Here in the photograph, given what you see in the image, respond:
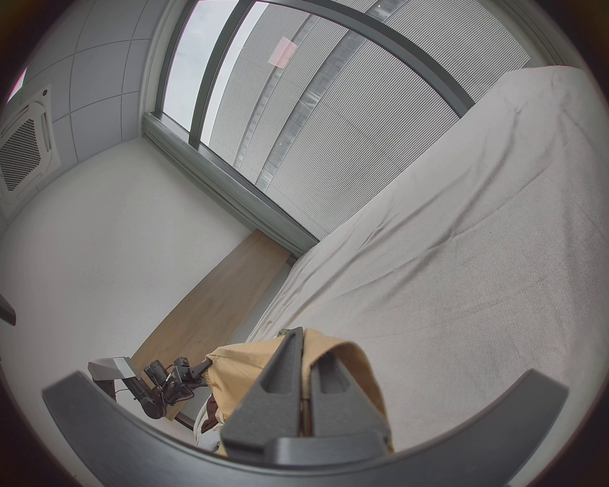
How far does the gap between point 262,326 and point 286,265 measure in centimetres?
70.2

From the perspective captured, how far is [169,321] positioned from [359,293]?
1.08 meters

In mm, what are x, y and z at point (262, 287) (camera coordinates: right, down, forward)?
(-311, 323, 1186)

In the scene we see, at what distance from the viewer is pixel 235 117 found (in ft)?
3.46

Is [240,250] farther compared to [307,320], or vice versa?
[240,250]

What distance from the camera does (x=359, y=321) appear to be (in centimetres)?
30.9

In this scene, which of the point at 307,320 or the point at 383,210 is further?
the point at 383,210

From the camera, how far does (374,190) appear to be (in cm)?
97.4

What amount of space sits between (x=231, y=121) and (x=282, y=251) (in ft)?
3.98

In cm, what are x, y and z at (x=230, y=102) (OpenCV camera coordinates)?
(-59.0, -113.5, 98.7)

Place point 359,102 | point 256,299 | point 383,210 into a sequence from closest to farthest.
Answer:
1. point 383,210
2. point 359,102
3. point 256,299

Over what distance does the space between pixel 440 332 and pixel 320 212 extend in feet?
3.79

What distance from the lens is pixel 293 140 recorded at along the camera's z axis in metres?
1.02

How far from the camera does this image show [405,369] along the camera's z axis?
6.32 inches

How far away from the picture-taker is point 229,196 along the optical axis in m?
1.30

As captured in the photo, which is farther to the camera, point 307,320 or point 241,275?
point 241,275

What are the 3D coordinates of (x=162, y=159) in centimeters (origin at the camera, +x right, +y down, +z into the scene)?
(-154.6, -93.5, 132.4)

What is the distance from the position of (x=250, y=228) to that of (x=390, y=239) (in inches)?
52.28

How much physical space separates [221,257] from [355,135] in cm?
128.4

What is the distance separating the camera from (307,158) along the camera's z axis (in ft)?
3.46

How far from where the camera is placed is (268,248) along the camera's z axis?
4.640 ft

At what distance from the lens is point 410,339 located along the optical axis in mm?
188

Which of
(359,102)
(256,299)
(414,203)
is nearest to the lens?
(414,203)
